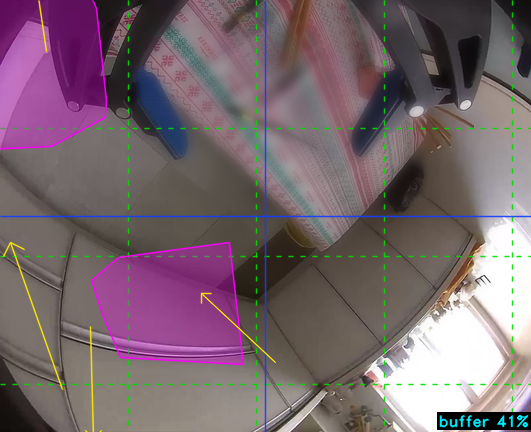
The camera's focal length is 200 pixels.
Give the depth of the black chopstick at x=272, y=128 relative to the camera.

The estimated depth of the black chopstick at x=272, y=128 from the camera is 11.9 inches.

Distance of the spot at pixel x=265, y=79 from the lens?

Looking through the camera, the spot at pixel x=265, y=79 is about 10.0 inches away.

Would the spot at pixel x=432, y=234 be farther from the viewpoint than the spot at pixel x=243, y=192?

yes

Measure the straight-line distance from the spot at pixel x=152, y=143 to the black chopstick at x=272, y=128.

A straight line from the spot at pixel x=152, y=143 to the black chopstick at x=272, y=128 would be 15.5 inches long.

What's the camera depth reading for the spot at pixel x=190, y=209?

In camera coordinates, the spot at pixel x=190, y=209 has a depth of 27.0 inches.

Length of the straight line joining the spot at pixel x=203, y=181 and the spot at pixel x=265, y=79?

The spot at pixel x=265, y=79 lies at a distance from the spot at pixel x=203, y=181 of about 18.1 inches.

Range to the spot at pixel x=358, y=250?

The spot at pixel x=358, y=250 lies at roughly 42.8 inches from the camera.

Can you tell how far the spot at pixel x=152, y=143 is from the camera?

The spot at pixel x=152, y=143 is at a depth of 19.4 inches.

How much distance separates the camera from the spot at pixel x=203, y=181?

The depth of the spot at pixel x=203, y=181 is 25.7 inches.

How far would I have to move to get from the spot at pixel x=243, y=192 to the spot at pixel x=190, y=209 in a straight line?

The vector from the spot at pixel x=243, y=192 to the spot at pixel x=190, y=209 has a length of 8.1 inches.

